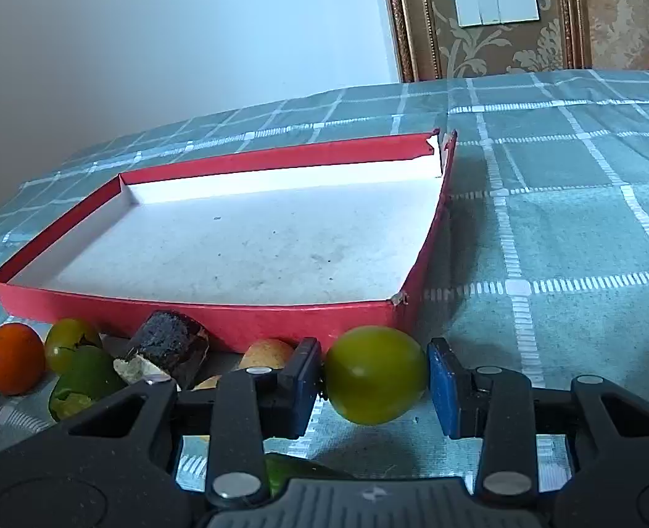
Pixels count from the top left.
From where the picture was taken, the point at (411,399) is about 11.8 cm away.
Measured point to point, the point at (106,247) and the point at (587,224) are 35.8 cm apart.
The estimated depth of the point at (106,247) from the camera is 35.7 cm.
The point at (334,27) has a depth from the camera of 83.7 cm.
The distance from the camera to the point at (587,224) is 23.8 cm.
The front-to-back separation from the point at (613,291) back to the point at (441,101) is 31.0 cm.
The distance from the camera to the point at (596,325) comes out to 17.4 cm.
